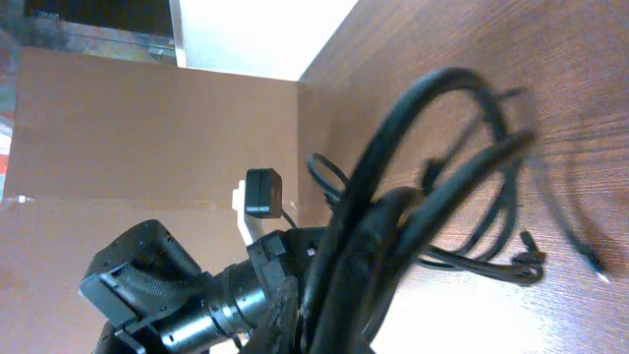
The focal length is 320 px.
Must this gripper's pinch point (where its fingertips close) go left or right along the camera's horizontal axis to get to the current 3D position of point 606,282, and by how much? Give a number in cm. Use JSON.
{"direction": "right", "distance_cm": 23.9}

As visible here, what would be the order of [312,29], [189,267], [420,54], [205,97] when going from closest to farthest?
1. [189,267]
2. [420,54]
3. [312,29]
4. [205,97]

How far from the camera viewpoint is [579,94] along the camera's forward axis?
0.277 meters

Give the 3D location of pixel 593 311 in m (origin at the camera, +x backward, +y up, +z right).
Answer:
(-0.264, -0.112, 0.235)

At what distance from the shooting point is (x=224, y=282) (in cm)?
26.9

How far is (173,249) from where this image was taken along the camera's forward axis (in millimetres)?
252

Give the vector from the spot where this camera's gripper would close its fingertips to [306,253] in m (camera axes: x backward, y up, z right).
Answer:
(-0.171, -0.029, -0.004)

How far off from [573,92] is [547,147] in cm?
5.2

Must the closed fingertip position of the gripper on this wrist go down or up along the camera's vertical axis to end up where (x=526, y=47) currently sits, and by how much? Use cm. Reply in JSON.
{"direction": "up", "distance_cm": 16.7}

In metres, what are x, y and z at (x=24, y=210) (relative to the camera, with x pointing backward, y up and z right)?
(-0.799, -0.086, -0.727)

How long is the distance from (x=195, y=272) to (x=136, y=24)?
1034mm

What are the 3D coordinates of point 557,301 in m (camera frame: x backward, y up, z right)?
(-0.290, -0.114, 0.226)

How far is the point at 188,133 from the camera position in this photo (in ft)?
3.124

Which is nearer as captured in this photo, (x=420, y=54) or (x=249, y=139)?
(x=420, y=54)

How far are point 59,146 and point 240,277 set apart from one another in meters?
0.858

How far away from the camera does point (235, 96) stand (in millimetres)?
1011

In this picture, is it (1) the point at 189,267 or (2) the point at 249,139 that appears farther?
(2) the point at 249,139

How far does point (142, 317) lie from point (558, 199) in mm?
373

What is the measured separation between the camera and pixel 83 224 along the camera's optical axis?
2.741 ft

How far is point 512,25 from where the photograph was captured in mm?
338

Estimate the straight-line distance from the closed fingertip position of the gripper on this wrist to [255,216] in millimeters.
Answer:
204

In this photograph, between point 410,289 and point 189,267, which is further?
point 410,289

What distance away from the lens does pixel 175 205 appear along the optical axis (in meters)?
0.917

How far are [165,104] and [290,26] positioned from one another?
1.452ft

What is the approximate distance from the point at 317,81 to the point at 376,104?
0.346 meters

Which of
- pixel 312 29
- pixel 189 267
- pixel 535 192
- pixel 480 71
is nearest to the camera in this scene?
pixel 189 267

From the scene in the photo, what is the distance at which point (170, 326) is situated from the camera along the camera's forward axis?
0.259 m
